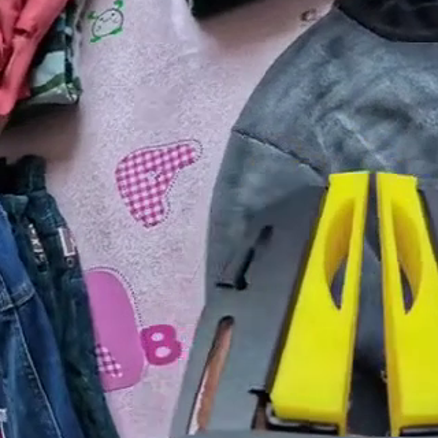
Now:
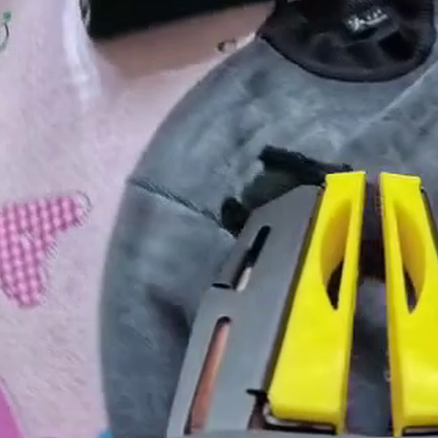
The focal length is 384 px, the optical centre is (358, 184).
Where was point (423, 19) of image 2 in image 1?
out of view
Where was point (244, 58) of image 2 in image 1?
[323, 26]
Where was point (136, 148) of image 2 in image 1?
[237, 104]
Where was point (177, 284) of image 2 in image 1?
[267, 205]
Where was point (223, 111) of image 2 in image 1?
[307, 72]
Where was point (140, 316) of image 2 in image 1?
[238, 230]
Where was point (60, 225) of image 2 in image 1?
[179, 164]
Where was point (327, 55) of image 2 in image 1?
[396, 19]
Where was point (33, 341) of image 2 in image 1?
[158, 251]
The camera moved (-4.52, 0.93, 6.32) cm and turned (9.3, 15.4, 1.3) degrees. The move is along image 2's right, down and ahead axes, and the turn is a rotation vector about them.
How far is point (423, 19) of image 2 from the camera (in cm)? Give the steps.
In image 1: out of view, so can't triangulate
Estimated depth ≈ 38.5 cm
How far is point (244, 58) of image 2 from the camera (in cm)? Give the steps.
In image 1: (323, 26)
Lens distortion: too large to triangulate
Estimated depth ≈ 30.8 cm
